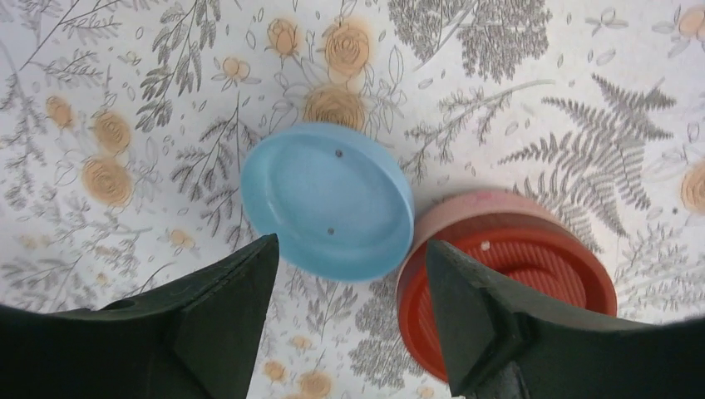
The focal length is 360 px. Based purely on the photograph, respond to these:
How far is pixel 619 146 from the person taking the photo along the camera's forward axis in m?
0.21

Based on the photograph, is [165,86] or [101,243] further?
[101,243]

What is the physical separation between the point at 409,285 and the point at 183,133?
18.1cm

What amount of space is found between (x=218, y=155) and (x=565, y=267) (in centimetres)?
22.4

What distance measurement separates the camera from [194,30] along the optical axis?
21.8 centimetres

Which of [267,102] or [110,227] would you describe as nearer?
[267,102]

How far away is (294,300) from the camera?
0.943ft

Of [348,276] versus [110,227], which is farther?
[110,227]

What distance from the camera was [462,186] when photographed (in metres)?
0.23

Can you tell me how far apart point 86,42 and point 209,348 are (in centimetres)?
24.3

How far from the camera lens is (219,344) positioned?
92mm

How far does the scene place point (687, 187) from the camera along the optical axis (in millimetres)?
217

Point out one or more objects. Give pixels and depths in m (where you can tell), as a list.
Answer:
- red lid (520, 274)
- blue disc (327, 199): 0.240 m

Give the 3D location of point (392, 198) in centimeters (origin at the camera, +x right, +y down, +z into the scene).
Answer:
(2.5, -0.3, 23.1)

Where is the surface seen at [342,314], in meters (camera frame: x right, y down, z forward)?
(-0.010, 0.089, 0.287)

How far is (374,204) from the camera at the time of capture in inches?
9.24

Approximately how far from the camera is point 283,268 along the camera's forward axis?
0.28m

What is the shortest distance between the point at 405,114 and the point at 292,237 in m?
0.12
